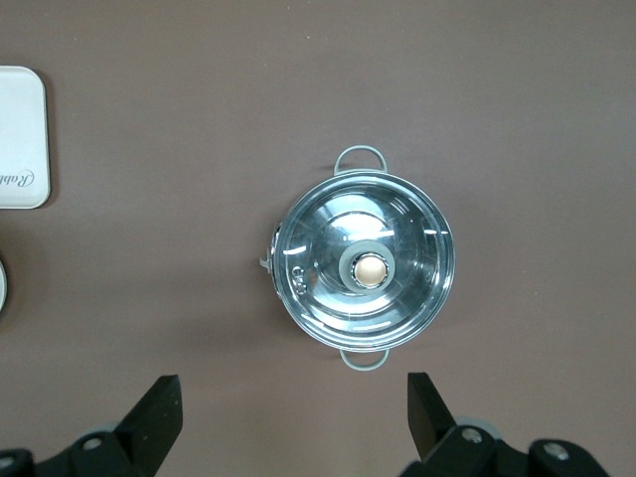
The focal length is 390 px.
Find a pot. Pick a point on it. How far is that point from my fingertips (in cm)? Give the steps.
Where the fingertips would meet: pixel (295, 380), depth ≈ 16.4 cm
Pot: pixel (359, 262), depth ≈ 47.0 cm
Forward = object depth - fingertip depth = 47.0 - 16.4 = 30.6 cm
Right of the fingertips ≈ 5.8 cm
Down from the fingertips ≈ -3.2 cm
Distance = √(forward² + right² + down²) = √(30.6² + 5.8² + (-3.2)²) = 31.3 cm
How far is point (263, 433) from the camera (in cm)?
66.0
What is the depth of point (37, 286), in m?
0.632
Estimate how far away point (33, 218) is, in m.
0.622
